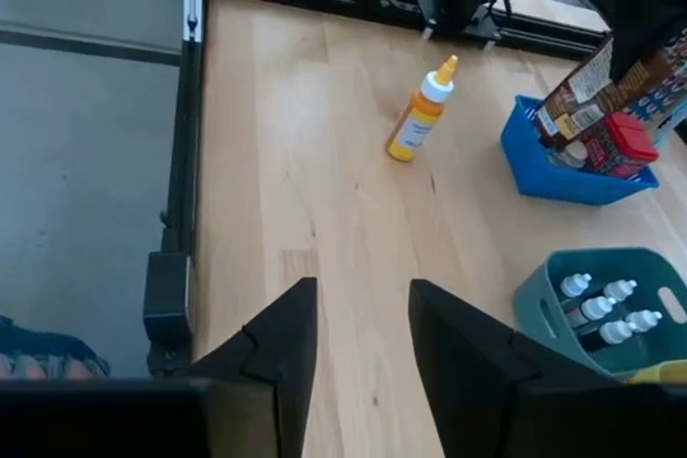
**Question:** Should a centred tool travel towards or away from the left side of the frame to grab the white cap at x=617, y=290?
**Answer:** away from

**Question:** Cropping in from just one edge, from which edge, top or bottom, would the orange bottle at x=425, y=108 survive longer than the small white bottle at x=575, y=284?
**Answer:** bottom

